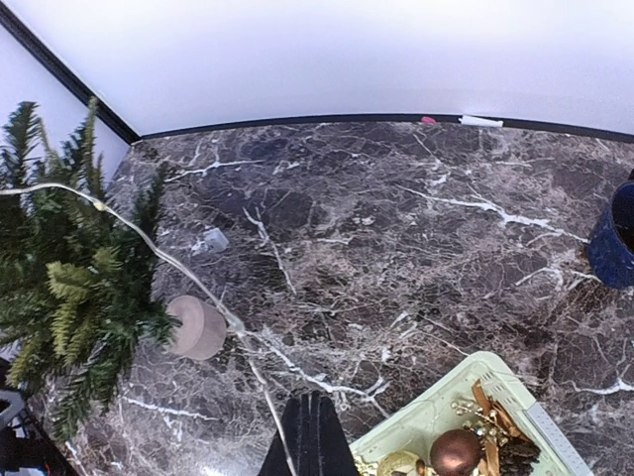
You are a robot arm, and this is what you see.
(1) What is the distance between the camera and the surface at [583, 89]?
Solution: Approx. 12.4in.
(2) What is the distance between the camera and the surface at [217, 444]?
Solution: Approx. 13.9in.
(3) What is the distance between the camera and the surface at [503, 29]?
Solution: Approx. 11.9in.
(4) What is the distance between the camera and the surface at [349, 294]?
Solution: Approx. 15.1in.
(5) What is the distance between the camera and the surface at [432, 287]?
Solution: Approx. 13.7in.
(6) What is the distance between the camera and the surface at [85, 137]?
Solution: Approx. 9.3in.
